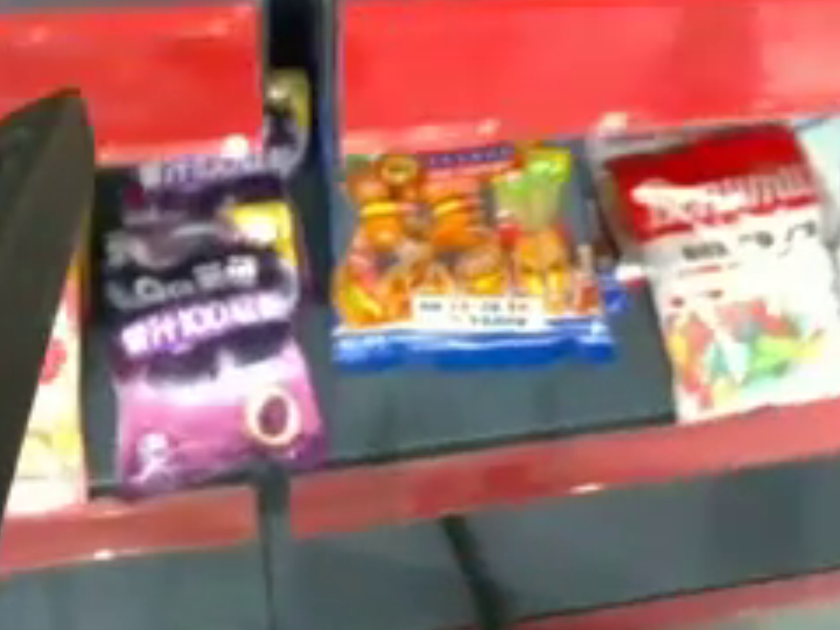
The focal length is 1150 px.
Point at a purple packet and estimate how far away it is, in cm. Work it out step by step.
Location: (197, 344)
Edges: (205, 220), (223, 479)
Size in the image = √((223 - 205)² + (479 - 220)²) = 260 px
Real size ≈ 15.1 cm
Distance from the camera = focal length · real size / size in the image = 1150 · 15.1 / 260 = 66.8 cm
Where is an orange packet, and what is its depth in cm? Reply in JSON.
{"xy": [460, 253], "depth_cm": 66.2}
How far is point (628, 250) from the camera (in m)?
0.698
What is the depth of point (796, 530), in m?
1.090
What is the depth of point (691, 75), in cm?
29.0
